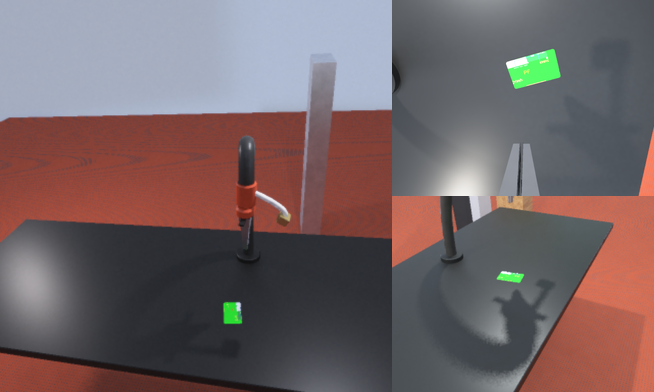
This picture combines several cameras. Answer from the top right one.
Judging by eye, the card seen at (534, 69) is 14.8 inches from the camera.
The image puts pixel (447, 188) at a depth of 21.1 inches.
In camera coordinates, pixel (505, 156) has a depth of 18.9 inches.
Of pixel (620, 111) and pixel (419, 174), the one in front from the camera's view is pixel (620, 111).
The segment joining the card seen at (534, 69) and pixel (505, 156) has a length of 8.7 inches.
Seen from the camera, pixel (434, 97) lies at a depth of 16.1 inches.
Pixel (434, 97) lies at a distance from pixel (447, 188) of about 10.4 inches.
